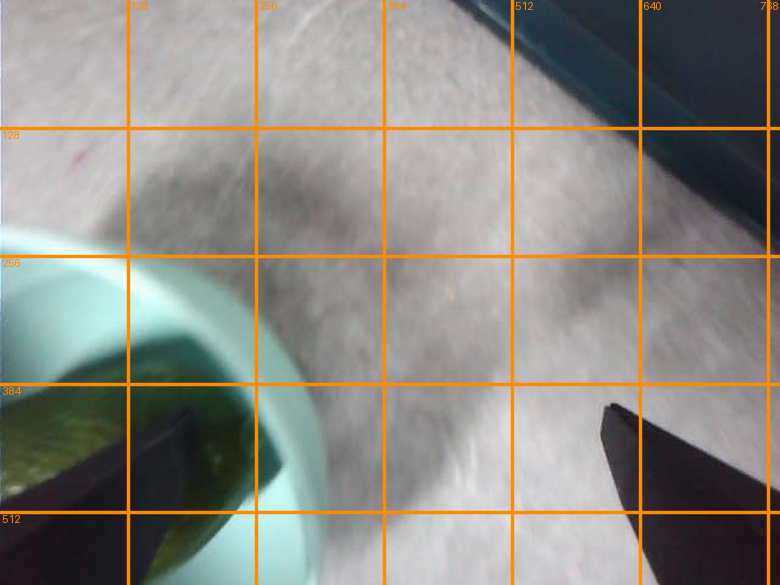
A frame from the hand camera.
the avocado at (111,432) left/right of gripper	left
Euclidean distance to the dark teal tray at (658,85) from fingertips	0.096 meters
